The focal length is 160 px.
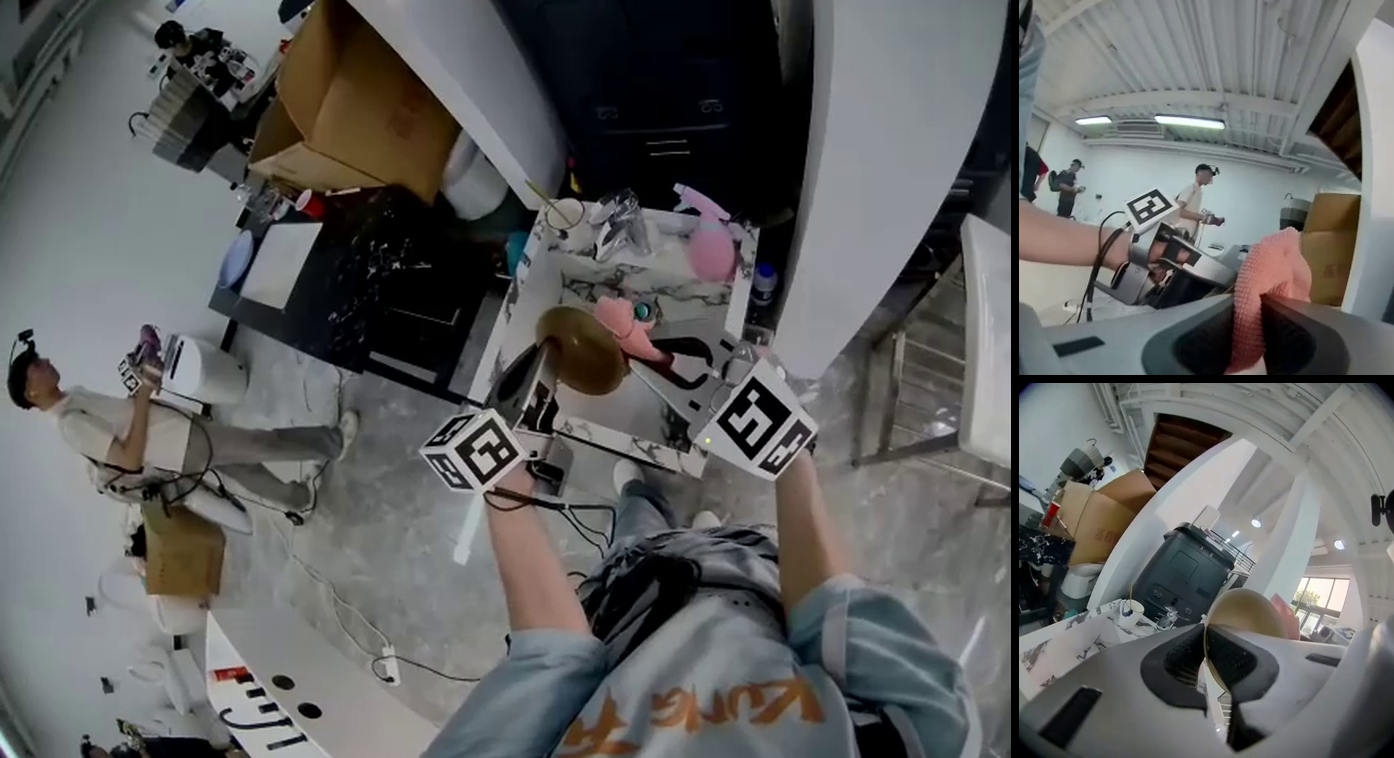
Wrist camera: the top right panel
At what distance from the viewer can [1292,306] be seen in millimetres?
63

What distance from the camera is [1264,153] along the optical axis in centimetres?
344.7

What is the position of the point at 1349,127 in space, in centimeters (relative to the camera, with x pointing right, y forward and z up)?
(180.7, 156.5, 89.7)

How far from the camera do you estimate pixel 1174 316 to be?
64mm

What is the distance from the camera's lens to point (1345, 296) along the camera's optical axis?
0.49 meters

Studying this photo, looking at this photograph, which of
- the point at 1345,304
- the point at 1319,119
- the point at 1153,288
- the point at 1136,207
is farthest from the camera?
the point at 1319,119

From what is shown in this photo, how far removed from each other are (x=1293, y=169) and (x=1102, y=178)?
5.11m

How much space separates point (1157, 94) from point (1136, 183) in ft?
7.58

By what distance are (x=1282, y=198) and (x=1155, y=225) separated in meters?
3.61

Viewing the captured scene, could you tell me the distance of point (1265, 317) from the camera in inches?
2.98

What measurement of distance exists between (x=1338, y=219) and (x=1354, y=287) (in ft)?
1.27

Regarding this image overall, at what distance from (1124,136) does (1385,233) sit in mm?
4890

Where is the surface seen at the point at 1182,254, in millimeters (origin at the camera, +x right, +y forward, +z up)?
(-33, 194, -82)

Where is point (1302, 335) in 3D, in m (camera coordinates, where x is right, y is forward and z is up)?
(0.039, 0.044, -0.066)

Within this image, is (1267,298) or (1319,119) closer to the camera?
(1267,298)

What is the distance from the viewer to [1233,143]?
3.78 metres

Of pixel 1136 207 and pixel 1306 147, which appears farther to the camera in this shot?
pixel 1306 147

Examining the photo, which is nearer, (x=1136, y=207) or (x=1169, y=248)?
(x=1169, y=248)

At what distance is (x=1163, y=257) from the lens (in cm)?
19.4

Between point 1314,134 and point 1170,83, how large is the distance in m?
2.38

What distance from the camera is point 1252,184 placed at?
11.763 ft

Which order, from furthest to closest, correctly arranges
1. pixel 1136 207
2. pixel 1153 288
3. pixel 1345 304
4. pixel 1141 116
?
pixel 1141 116, pixel 1345 304, pixel 1136 207, pixel 1153 288

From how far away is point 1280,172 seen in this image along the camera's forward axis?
3.51 metres
